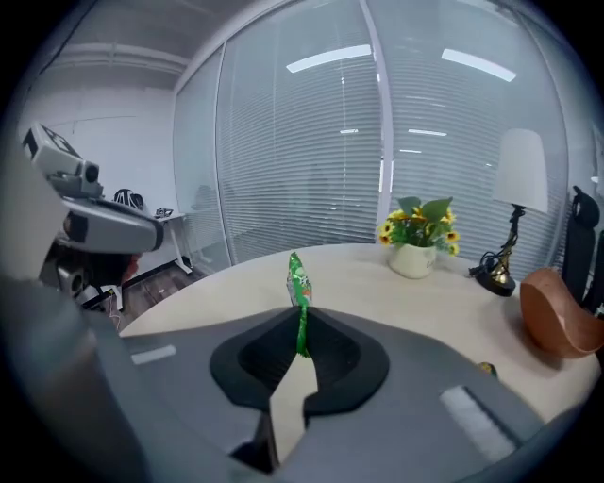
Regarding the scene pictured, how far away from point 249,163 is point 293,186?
34.8cm

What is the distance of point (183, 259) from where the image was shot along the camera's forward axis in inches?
63.90

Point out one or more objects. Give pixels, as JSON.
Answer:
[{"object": "sachet", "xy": [298, 280]}]

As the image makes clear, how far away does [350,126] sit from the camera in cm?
48.9

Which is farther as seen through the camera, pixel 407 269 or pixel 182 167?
pixel 182 167

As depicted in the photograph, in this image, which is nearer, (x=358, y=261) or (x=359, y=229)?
(x=358, y=261)

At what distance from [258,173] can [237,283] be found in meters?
0.684

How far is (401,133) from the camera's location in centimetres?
40.5

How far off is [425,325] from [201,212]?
1.590 metres

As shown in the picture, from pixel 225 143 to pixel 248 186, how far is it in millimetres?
404

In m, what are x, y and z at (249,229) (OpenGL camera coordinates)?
(-0.374, 0.060, -0.944)

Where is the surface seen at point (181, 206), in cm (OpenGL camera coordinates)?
(-148.9, 39.3, -140.1)

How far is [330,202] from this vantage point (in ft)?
2.081

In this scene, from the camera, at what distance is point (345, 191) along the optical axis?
59.0 cm

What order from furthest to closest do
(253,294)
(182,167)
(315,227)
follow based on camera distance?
(182,167) → (315,227) → (253,294)

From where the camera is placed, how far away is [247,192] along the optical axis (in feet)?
2.788

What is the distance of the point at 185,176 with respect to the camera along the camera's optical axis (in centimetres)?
119.8

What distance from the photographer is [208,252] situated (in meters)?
1.319
